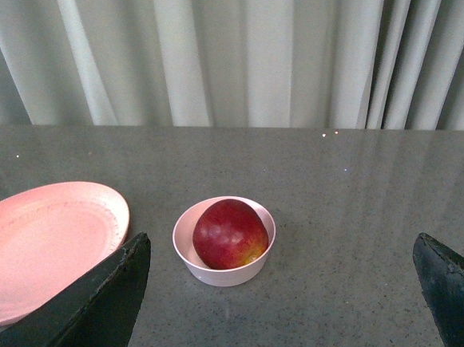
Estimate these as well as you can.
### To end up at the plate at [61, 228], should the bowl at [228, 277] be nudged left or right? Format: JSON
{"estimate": "left"}

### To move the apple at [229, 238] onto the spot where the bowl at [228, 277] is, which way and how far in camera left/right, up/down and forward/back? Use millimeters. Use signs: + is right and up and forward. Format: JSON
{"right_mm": -2, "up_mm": -46, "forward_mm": 6}

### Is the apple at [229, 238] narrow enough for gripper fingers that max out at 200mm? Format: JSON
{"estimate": true}

